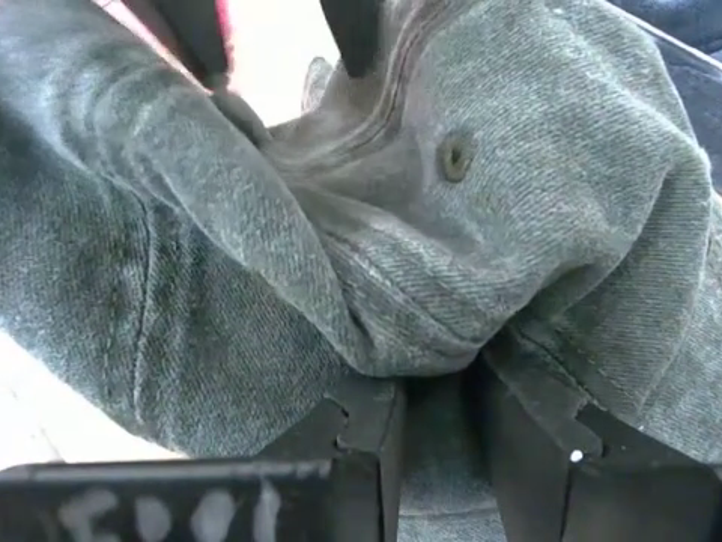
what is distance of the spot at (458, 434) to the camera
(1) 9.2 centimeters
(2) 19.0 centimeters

1

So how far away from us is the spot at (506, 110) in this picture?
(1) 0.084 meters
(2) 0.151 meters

1

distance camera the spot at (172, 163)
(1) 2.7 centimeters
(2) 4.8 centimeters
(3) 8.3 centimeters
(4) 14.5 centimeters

3

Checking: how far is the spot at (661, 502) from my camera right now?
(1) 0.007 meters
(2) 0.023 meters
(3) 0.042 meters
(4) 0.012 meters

3

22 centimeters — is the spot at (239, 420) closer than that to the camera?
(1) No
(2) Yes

2

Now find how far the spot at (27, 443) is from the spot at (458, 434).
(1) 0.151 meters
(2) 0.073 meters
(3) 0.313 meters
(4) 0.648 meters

1

